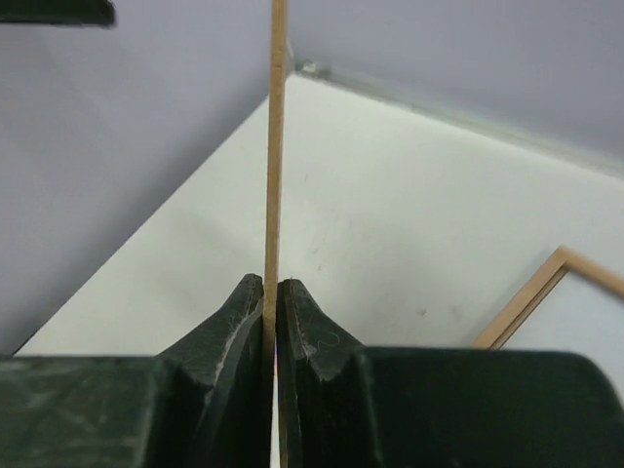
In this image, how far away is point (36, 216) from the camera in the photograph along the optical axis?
59.0 centimetres

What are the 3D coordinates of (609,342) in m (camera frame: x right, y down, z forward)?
(0.293, 0.108, 0.437)

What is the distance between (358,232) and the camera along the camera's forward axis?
57.7 cm

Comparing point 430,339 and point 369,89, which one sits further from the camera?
point 369,89

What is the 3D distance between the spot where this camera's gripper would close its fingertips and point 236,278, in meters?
0.448

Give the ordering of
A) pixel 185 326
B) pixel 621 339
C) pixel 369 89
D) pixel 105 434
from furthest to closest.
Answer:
pixel 369 89 > pixel 185 326 > pixel 621 339 > pixel 105 434

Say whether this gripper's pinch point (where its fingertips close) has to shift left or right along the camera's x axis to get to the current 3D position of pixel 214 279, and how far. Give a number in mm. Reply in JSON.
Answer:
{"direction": "left", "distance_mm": 123}

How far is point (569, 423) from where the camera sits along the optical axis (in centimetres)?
3.1

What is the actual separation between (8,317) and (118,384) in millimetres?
757

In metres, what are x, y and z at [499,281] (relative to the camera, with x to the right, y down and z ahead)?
(0.213, 0.054, 0.498)

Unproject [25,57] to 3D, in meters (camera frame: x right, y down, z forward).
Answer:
(-0.356, -0.221, 0.495)

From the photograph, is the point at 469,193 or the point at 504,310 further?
the point at 469,193

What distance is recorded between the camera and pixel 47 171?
57.4 cm

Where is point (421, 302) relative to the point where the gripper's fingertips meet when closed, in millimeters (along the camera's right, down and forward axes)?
(142, 62, 356)

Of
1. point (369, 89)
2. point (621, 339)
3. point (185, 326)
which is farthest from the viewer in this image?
point (369, 89)

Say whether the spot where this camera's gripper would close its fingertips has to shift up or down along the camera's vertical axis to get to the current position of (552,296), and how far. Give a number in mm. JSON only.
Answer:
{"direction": "down", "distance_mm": 50}

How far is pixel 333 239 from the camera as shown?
581mm

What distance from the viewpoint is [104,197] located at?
662 mm

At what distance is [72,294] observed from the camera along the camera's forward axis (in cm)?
68.7

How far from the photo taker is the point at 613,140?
0.552 meters

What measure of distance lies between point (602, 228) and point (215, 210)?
51.0cm

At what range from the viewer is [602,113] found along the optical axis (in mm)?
538

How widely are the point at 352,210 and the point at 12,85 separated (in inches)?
18.44

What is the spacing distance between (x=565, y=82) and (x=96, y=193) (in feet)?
2.203

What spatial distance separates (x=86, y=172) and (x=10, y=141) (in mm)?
114

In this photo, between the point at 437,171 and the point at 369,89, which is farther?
the point at 369,89

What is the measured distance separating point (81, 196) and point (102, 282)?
13.8 centimetres
